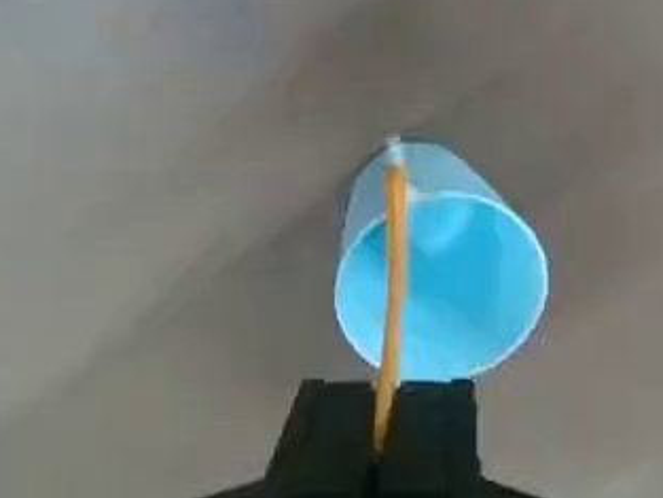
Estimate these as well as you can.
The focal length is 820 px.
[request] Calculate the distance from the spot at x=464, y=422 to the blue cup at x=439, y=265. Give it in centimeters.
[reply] 23.6 centimeters
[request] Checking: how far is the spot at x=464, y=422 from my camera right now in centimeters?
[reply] 12.9 centimeters
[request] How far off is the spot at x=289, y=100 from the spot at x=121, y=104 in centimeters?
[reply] 6.6 centimeters
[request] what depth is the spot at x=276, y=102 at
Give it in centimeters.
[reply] 33.9 centimeters
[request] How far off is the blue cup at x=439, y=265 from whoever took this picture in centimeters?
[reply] 36.3 centimeters
